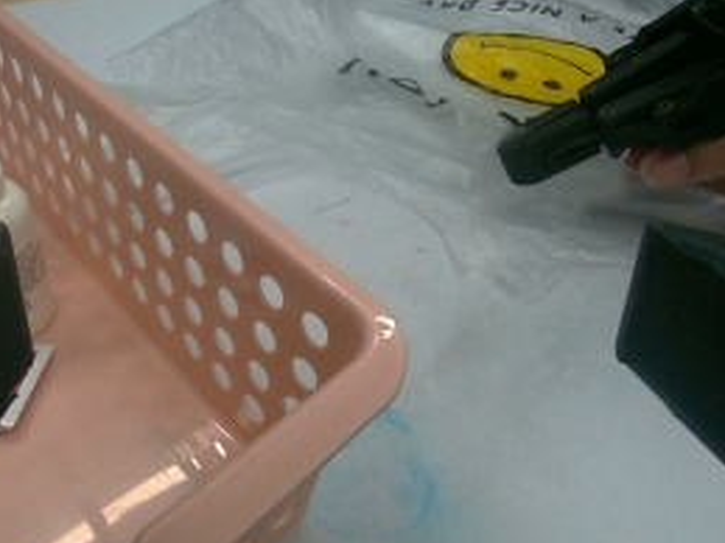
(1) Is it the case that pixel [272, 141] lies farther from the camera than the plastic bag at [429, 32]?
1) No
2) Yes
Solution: 1) No
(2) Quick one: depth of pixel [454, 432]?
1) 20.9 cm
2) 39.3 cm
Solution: 1) 20.9 cm
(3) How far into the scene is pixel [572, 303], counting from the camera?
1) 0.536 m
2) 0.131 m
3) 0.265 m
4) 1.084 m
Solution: 3) 0.265 m
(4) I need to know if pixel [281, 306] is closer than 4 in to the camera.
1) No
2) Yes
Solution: 1) No
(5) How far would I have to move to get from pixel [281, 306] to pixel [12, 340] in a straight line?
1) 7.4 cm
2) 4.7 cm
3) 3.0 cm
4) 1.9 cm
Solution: 1) 7.4 cm
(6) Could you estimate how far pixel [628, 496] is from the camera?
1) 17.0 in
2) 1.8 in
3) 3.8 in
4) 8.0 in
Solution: 4) 8.0 in
